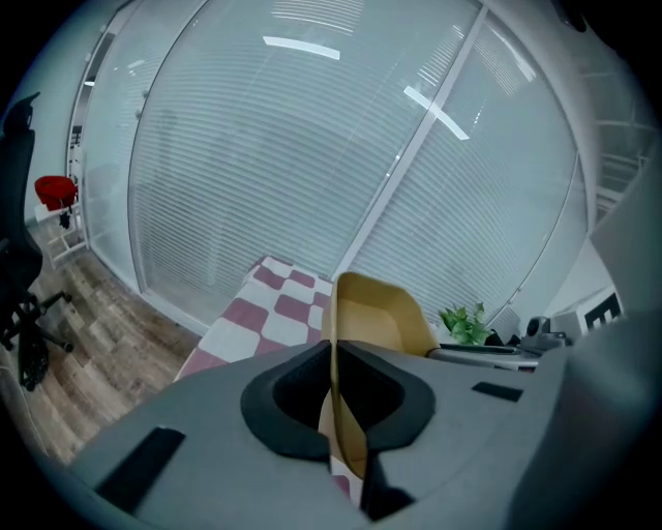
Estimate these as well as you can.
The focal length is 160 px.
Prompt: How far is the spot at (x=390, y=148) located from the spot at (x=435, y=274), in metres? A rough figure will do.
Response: A string stretched from the spot at (x=390, y=148) to the spot at (x=435, y=274) would measure 0.50 m.

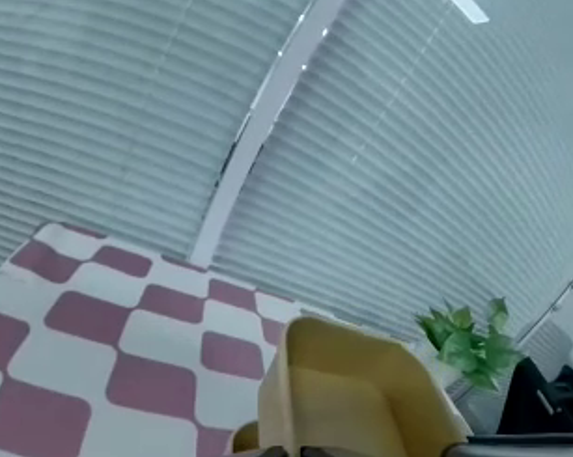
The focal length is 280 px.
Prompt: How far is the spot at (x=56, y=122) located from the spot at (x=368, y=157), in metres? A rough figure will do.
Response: A string stretched from the spot at (x=56, y=122) to the spot at (x=368, y=157) would measure 0.50 m.

